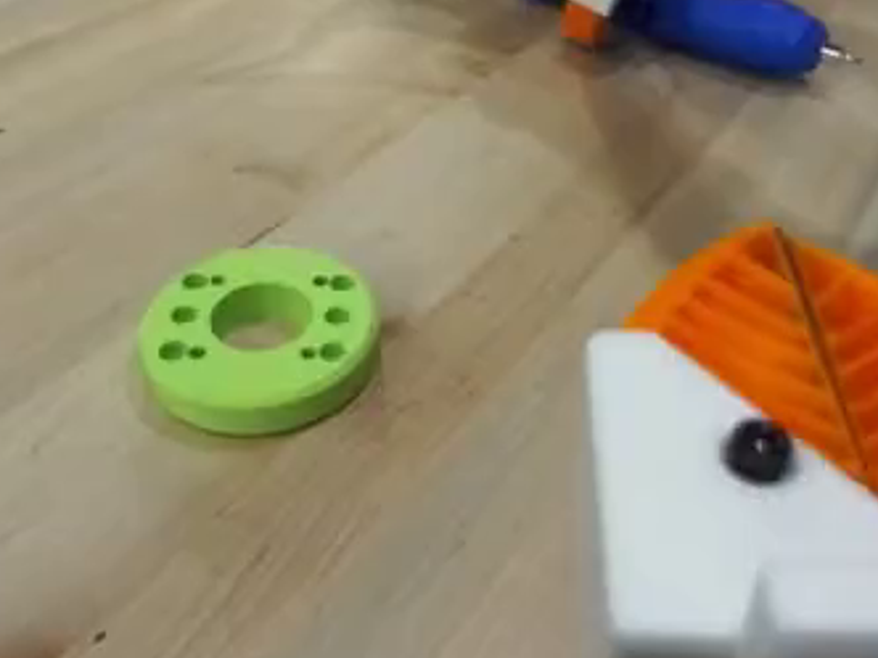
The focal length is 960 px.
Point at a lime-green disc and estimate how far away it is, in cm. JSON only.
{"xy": [260, 326], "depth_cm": 39.2}
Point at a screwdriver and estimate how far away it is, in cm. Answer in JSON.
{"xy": [741, 30], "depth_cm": 57.7}
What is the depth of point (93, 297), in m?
0.400
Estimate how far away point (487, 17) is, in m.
0.632
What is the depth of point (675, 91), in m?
0.578
